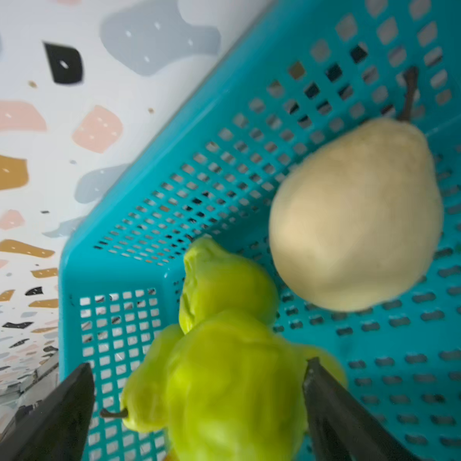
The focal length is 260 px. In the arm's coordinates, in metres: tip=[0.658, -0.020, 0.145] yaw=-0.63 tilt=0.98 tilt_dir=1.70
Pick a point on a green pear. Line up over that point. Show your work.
Green pear: at (228, 383)
Going straight down, the gripper lands at: (265, 354)
Gap right in the image ≈ -0.011 m
Gap up in the image ≈ -0.012 m
Image right, in the arm's axes = (cos(yaw), sin(yaw)) = (cos(-0.63), sin(-0.63)) = (0.808, -0.589)
Image up, in the arm's axes = (-sin(yaw), cos(yaw)) = (0.589, 0.808)
Move = gap right × image right + gap up × image up = -0.011 × (0.808, -0.589) + (-0.012) × (0.589, 0.808) = (-0.016, -0.003) m
New position = tip + move = (0.658, -0.020) + (-0.016, -0.003) = (0.642, -0.023) m
Length of the move = √((-0.016)² + (-0.003)²) = 0.016 m
Lined up already (within 0.02 m)? 0.016 < 0.02, so yes
